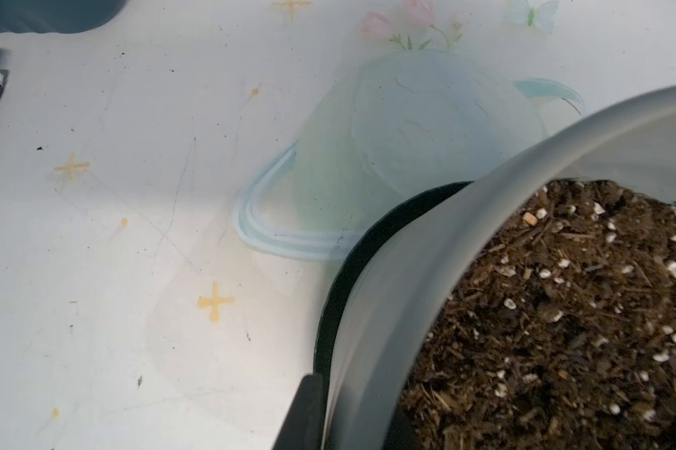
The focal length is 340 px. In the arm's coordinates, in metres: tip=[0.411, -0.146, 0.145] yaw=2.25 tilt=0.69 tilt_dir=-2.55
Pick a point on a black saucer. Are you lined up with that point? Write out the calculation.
Black saucer: pixel (340, 280)
Spot straight below the gripper: (330, 314)
Offset right in the image ≈ 0.006 m
Offset up in the image ≈ 0.020 m
Image right, in the arm's axes = (cos(yaw), sin(yaw)) = (cos(2.25), sin(2.25)) = (-0.628, 0.778)
Image up, in the arm's axes = (-sin(yaw), cos(yaw)) = (-0.778, -0.628)
Move = offset right × image right + offset up × image up = 0.006 × (-0.628, 0.778) + 0.020 × (-0.778, -0.628) = (-0.019, -0.008) m
Target = tip + move = (0.411, -0.146) + (-0.019, -0.008) = (0.392, -0.154) m
Distance to move = √((-0.019)² + (-0.008)²) = 0.021 m
Lined up (within 0.02 m)? 0.021 ≥ 0.02, so no
